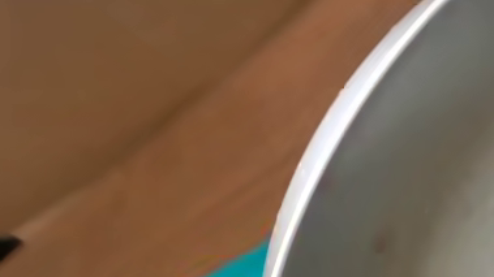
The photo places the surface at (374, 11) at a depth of 421 mm.
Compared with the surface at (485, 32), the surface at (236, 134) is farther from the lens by 393 mm.
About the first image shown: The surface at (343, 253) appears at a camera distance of 103 mm.
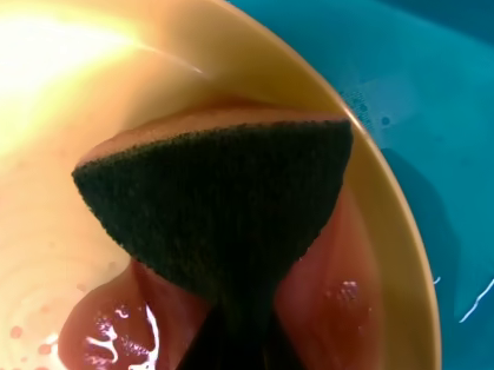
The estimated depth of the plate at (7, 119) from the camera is 93 mm.
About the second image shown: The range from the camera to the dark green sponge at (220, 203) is 75 mm.
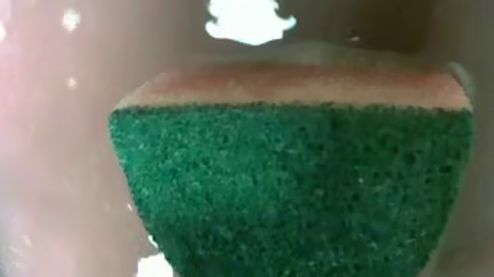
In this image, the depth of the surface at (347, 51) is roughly 87 mm.
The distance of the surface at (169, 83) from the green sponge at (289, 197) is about 31 mm.
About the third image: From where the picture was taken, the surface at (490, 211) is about 93 mm away.
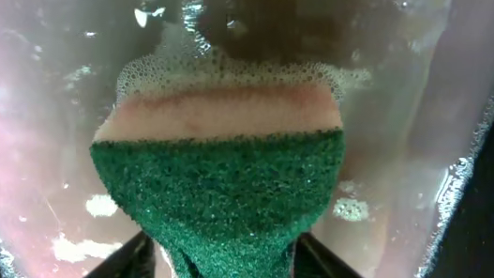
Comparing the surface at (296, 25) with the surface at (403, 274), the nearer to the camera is the surface at (296, 25).
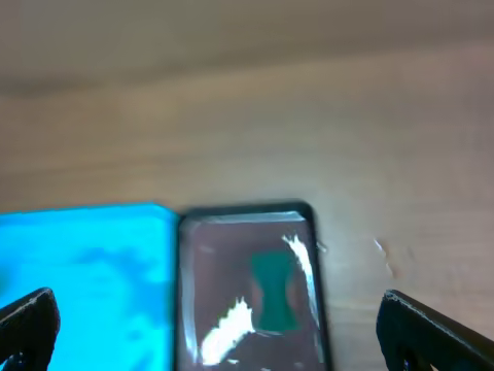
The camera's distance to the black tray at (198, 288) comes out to 448 mm.
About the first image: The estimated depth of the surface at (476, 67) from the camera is 104 mm.
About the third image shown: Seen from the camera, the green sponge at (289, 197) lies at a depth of 75 mm.
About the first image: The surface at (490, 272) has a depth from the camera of 124 mm.
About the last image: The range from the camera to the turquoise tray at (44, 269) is 484 mm.
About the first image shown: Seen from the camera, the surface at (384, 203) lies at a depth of 106 mm.
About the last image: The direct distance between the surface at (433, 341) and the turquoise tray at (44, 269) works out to 547 mm.
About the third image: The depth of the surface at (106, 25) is 94 mm.
